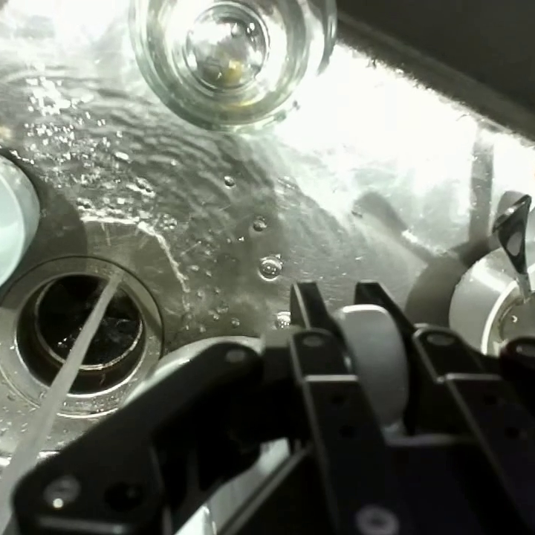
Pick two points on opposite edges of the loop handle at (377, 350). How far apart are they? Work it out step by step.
True size: about 3.2 cm
Opposite edges: (360, 304), (402, 417)
Size in pixels = sqrt((402 - 360)^2 + (417 - 304)^2) = 121 px
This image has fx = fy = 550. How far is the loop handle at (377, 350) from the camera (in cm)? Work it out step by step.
Depth = focal length * true size / size in pixels = 550 * 3.2 / 121 = 14.5 cm
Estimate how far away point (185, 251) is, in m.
0.37
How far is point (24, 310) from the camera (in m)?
0.37
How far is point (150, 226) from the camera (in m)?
0.37
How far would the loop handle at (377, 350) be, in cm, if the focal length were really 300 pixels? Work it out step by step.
Depth = focal length * true size / size in pixels = 300 * 3.2 / 121 = 7.9 cm
